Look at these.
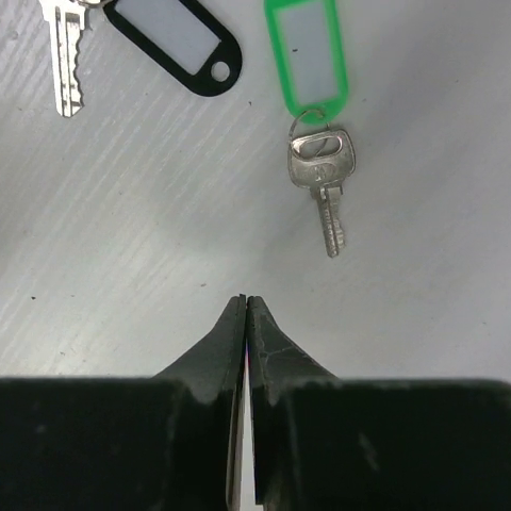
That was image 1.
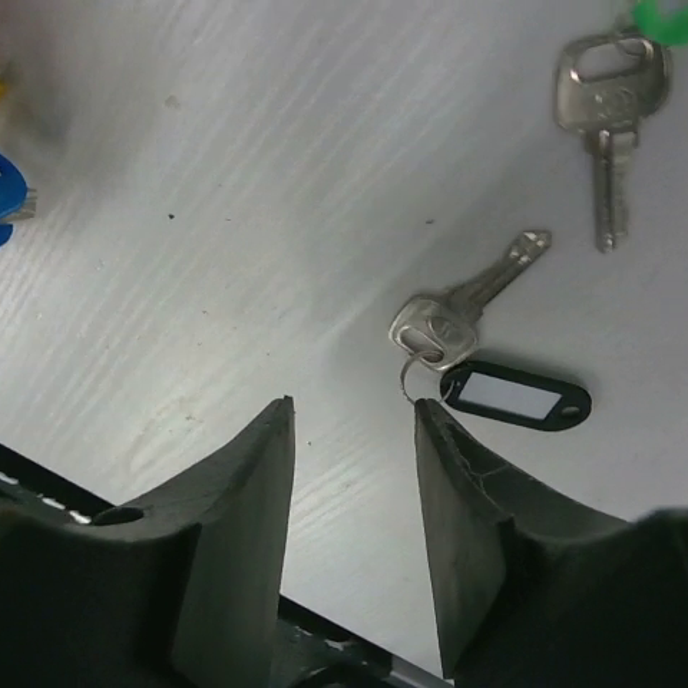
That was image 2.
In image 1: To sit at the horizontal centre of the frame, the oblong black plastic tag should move right.
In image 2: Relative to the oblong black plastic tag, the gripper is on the left.
